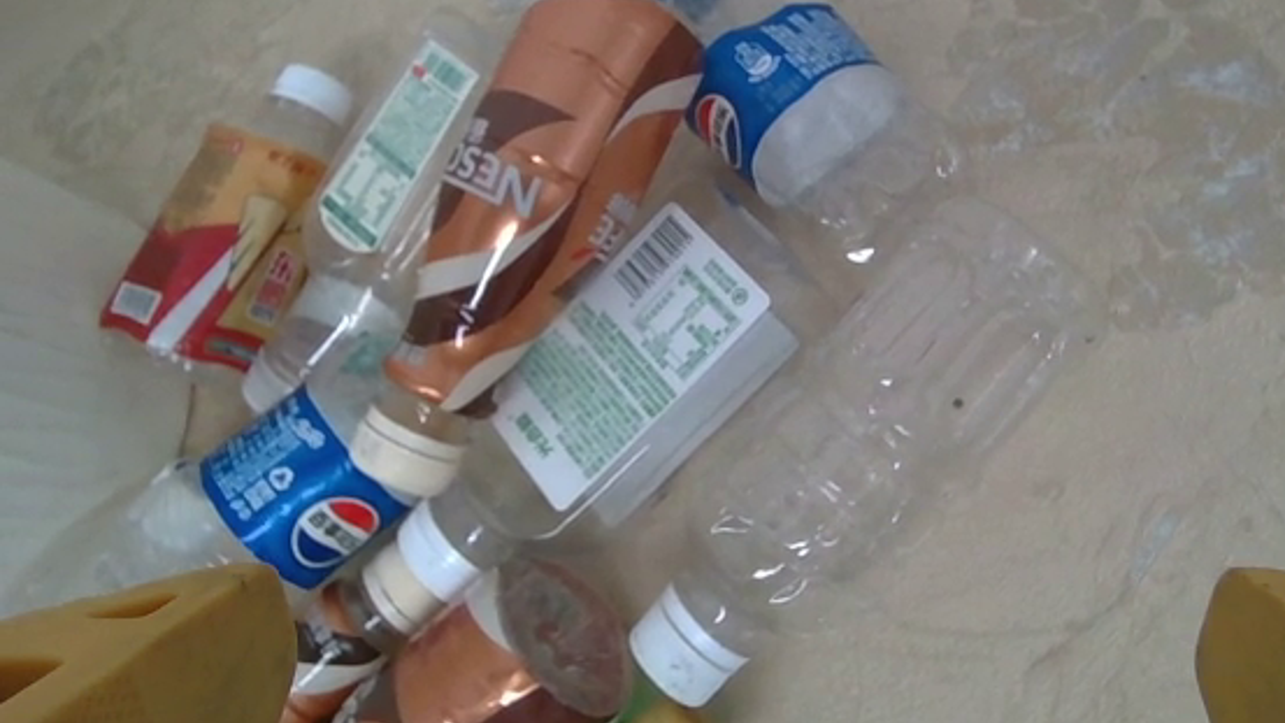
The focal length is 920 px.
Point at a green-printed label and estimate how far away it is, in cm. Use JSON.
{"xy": [363, 198], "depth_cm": 31.6}
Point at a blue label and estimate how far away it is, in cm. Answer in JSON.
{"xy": [286, 484], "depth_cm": 28.8}
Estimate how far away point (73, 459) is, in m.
0.341
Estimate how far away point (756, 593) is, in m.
0.244
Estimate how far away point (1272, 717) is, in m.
0.082
